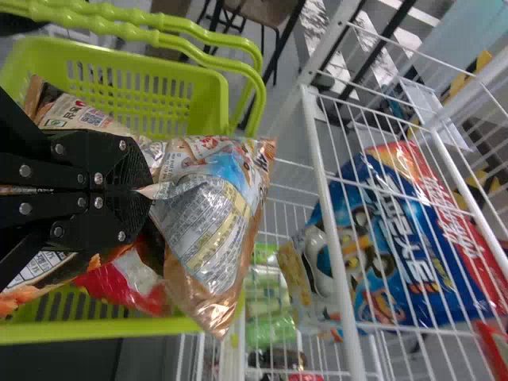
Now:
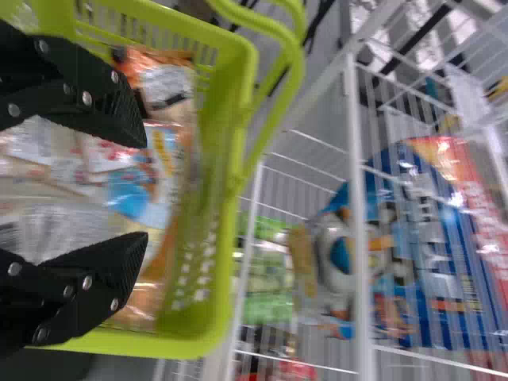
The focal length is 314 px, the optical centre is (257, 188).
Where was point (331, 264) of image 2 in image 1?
[319, 272]
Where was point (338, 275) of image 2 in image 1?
[327, 280]
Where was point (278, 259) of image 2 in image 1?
[274, 280]
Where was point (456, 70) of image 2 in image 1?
[411, 82]
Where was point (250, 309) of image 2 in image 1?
[254, 333]
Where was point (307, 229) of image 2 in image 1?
[294, 244]
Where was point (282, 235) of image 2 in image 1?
[275, 257]
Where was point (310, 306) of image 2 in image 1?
[308, 315]
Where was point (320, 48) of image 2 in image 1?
[282, 78]
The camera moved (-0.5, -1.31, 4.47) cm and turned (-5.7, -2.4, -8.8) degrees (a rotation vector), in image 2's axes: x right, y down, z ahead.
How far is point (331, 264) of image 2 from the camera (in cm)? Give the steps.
Match in image 1: (319, 272)
Lens distortion: small
Corrected for the turn = (319, 272) rotated by (5.7, 2.4, 8.8) degrees = (320, 249)
Disparity in y = 249 - 264 = -15 px
Pixels from centre = 249 - 188 = 61 px
Depth = (focal length * move down - pixels from centre * move ahead) / disparity = (314 * (-1.31) - 61 * 4.47) / (-15) = (-411.34 - 272.67) / (-15) = -684.01 / (-15) = 45.6 cm
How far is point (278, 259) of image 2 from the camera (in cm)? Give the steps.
Match in image 1: (274, 280)
Lens distortion: small
Corrected for the turn = (274, 280) rotated by (5.7, 2.4, 8.8) degrees = (275, 250)
Disparity in y = 250 - 259 = -9 px, too small to triangulate
Estimated depth ≈ 79.3 cm
